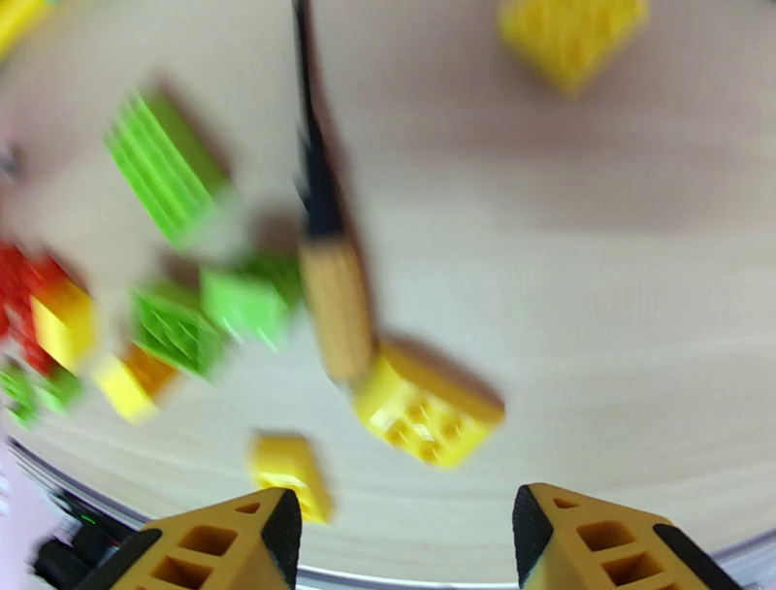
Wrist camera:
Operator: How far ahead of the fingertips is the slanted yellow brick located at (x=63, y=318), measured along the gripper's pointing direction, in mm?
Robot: 90 mm.
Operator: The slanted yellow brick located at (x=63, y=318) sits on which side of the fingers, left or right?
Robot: Left.
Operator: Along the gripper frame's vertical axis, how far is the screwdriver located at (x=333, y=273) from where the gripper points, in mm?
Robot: Up: 30 mm.
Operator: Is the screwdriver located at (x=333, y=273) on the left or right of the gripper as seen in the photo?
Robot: Left.
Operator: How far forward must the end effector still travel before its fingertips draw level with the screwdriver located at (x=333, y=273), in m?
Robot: 0.072 m.
